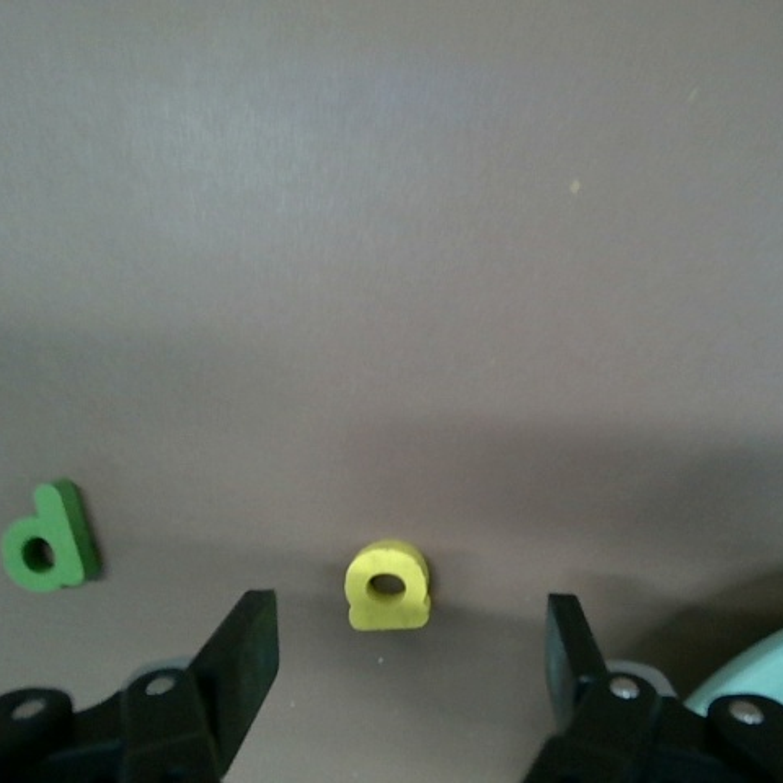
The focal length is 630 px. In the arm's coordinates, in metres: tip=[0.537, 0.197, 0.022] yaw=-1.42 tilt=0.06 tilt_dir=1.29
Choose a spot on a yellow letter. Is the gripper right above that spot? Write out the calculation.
Yellow letter: at (390, 586)
Where the gripper would land: (424, 589)
Gap right in the image ≈ -0.011 m
Gap up in the image ≈ -0.001 m
Image right, in the arm's axes = (cos(yaw), sin(yaw)) = (cos(-1.42), sin(-1.42)) = (0.150, -0.989)
Image up, in the arm's axes = (-sin(yaw), cos(yaw)) = (0.989, 0.150)
Move = gap right * image right + gap up * image up = -0.011 * (0.150, -0.989) + (-0.001) * (0.989, 0.150) = (-0.003, 0.011) m
Target = tip + move = (0.537, 0.197) + (-0.003, 0.011) = (0.534, 0.208) m
Length of the move = sqrt((-0.003)^2 + 0.011^2) = 0.011 m
Lined up (within 0.02 m)? 0.011 < 0.02, so yes
